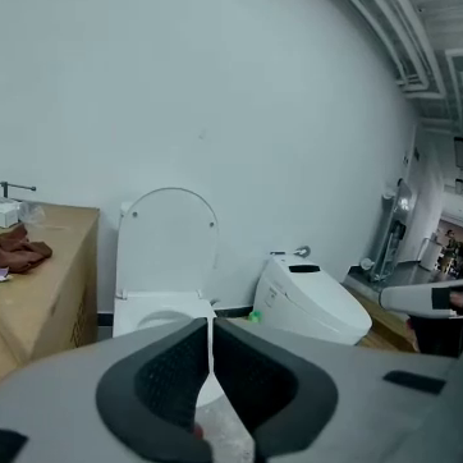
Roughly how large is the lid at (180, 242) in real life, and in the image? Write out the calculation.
Real size ≈ 35.0 cm
Opposite edges: (118, 242), (216, 242)
Size in the image = 216 - 118 = 98 px
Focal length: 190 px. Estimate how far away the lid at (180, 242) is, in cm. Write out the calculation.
Distance = focal length * real size / size in the image = 190 * 35.0 / 98 = 67.9 cm
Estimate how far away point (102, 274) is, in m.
0.84
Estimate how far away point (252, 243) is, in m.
1.11
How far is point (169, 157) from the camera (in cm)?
79.6
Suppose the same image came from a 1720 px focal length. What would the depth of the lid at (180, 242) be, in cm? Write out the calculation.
Distance = focal length * real size / size in the image = 1720 * 35.0 / 98 = 614.3 cm
